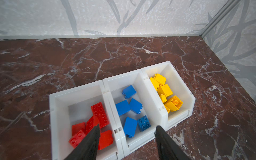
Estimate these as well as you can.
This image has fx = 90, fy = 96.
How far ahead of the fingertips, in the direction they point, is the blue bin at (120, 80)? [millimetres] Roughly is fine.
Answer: 181
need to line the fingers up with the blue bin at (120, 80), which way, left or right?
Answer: left
